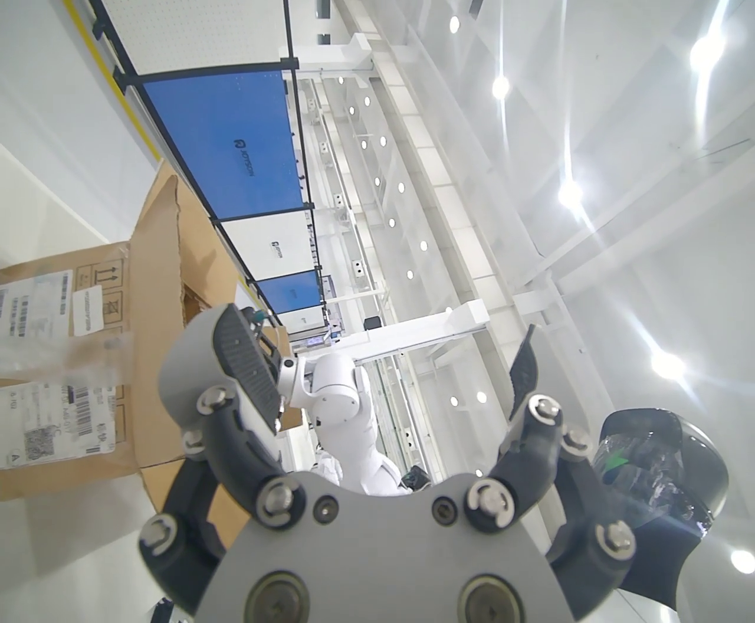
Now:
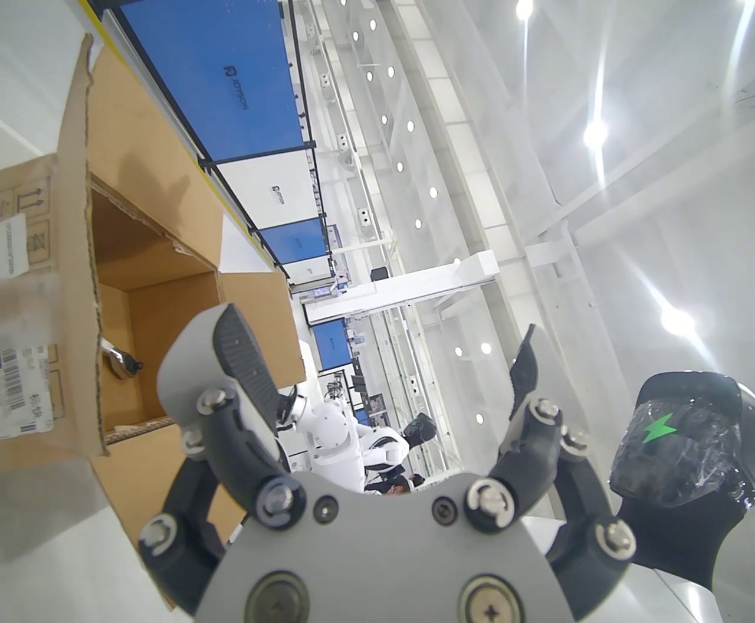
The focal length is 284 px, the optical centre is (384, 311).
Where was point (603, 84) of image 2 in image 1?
[574, 149]
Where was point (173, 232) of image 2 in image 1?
[200, 295]
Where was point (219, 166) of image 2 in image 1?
[223, 224]
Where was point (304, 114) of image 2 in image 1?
[304, 177]
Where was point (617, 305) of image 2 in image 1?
[606, 350]
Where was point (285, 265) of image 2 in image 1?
[280, 315]
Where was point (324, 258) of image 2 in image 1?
[318, 308]
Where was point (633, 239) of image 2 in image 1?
[614, 287]
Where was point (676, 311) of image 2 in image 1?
[667, 354]
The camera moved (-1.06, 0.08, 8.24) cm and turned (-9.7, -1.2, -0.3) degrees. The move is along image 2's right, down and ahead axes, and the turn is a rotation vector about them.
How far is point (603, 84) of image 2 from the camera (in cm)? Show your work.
Same point in image 1: (574, 149)
Lens distortion: too large to triangulate
Depth by eye ≈ 336.9 cm
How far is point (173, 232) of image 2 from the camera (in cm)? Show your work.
Same point in image 1: (200, 295)
Lens distortion: too large to triangulate
Depth by eye ≈ 35.3 cm
